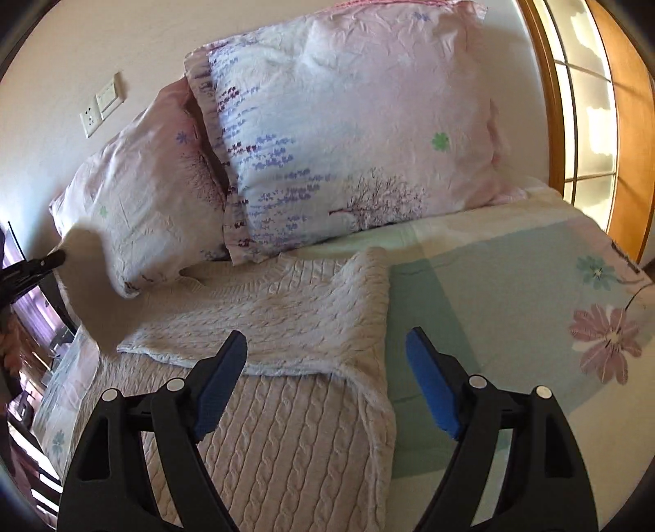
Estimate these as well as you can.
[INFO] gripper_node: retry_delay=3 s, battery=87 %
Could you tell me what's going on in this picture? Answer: A black two-fingered gripper with blue pads is held over a bed with a floral cover, two patterned pillows and a beige cable-knit item.
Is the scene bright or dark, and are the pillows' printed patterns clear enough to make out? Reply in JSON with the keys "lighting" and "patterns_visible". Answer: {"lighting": "bright", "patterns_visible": true}
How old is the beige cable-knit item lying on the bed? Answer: The photo can't tell me how old the knitted item is.
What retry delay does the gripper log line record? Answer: The log line records a retry delay of 3 s.
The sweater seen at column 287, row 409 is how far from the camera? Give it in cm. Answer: 18.8 centimeters.
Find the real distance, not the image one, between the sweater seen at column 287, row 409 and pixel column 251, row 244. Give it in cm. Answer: 24.7 centimeters.
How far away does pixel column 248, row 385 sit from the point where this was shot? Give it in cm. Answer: 21.8 centimeters.
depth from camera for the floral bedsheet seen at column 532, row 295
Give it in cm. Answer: 19.6 centimeters.
